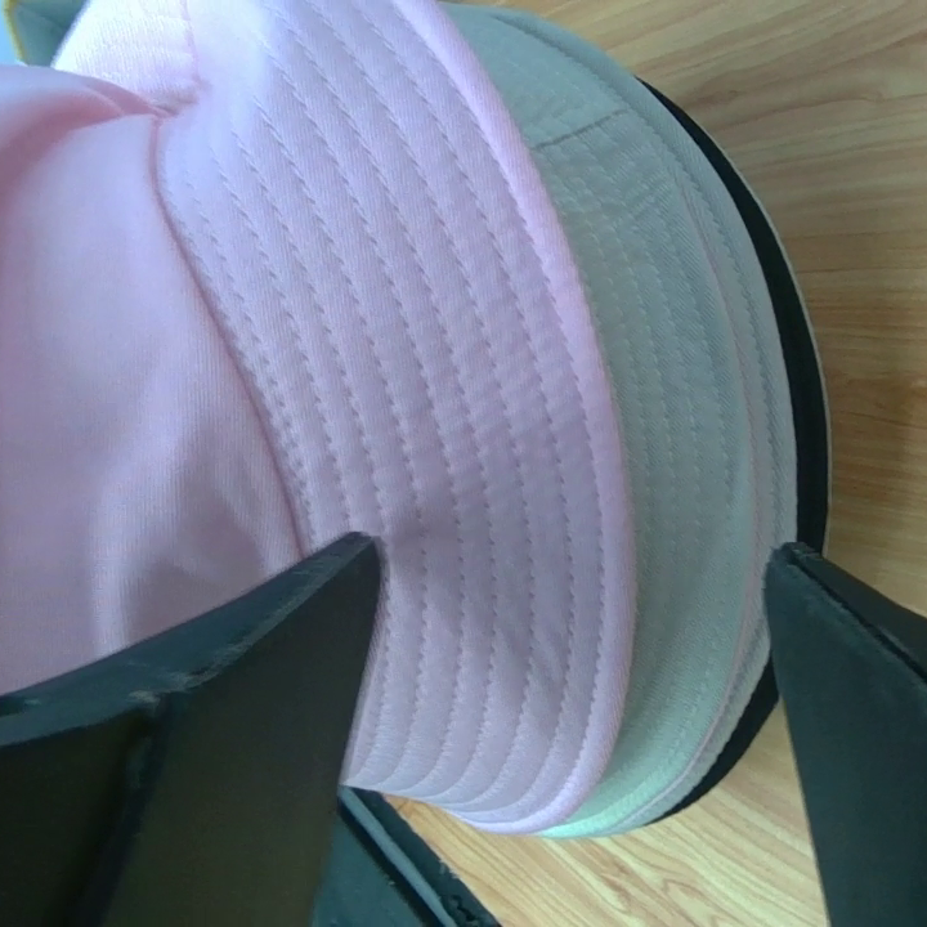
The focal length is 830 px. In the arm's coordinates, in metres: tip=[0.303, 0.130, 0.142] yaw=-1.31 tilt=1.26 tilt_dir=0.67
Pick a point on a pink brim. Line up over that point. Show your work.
Pink brim: pixel (473, 446)
Where the gripper would land: (602, 557)
Error right in the picture ≈ -0.010 m
Error up in the picture ≈ 0.020 m
Picture right, in the arm's axes = (cos(yaw), sin(yaw)) = (cos(-1.31), sin(-1.31)) = (0.258, -0.966)
Picture up, in the arm's axes = (-sin(yaw), cos(yaw)) = (0.966, 0.258)
Move = error right · picture right + error up · picture up = -0.010 · (0.258, -0.966) + 0.020 · (0.966, 0.258) = (0.017, 0.015) m
Goal = tip + move = (0.303, 0.130) + (0.017, 0.015) = (0.320, 0.145) m
Length of the move = √(0.017² + 0.015²) = 0.023 m
Already lined up (within 0.02 m)? 0.023 ≥ 0.02, so no
